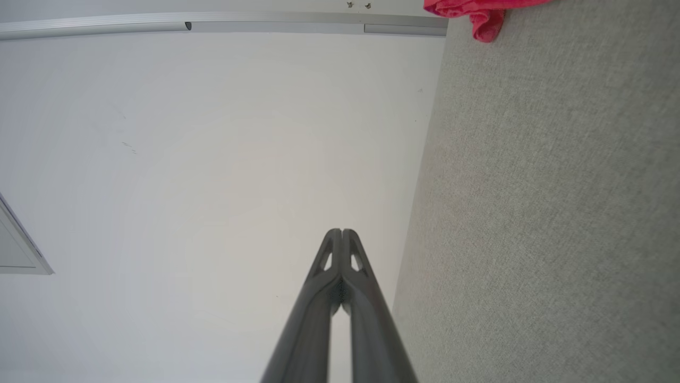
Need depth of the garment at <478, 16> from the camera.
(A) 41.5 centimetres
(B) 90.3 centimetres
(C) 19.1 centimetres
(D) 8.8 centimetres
(C) 19.1 centimetres
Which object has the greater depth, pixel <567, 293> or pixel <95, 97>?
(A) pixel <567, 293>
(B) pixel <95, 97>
(B) pixel <95, 97>
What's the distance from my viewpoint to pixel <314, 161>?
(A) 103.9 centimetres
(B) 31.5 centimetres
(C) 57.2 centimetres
(C) 57.2 centimetres
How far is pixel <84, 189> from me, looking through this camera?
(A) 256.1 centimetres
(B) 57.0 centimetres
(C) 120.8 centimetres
(B) 57.0 centimetres
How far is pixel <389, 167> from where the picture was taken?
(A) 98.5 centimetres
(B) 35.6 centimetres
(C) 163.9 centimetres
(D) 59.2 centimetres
(D) 59.2 centimetres
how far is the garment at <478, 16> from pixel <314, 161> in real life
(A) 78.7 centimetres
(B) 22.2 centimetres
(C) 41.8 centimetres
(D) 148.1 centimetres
(C) 41.8 centimetres
